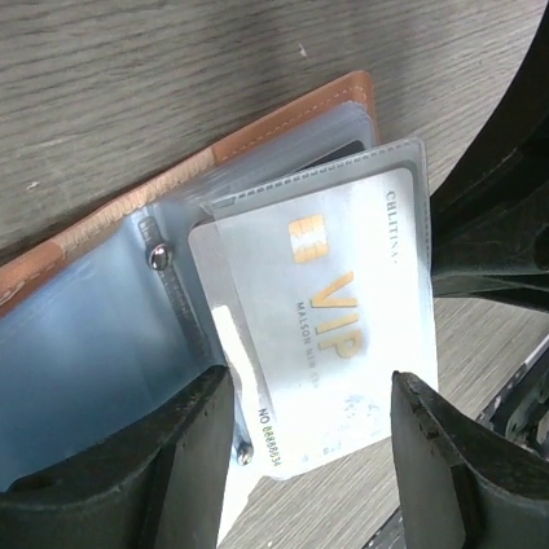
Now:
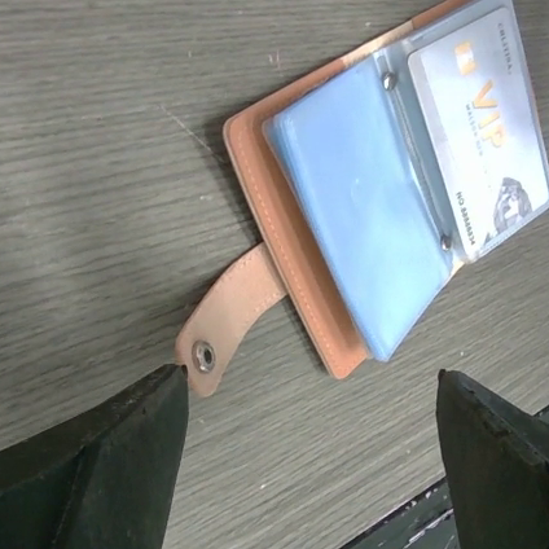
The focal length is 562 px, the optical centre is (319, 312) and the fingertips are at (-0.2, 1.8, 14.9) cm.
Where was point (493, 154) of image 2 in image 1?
[334, 364]
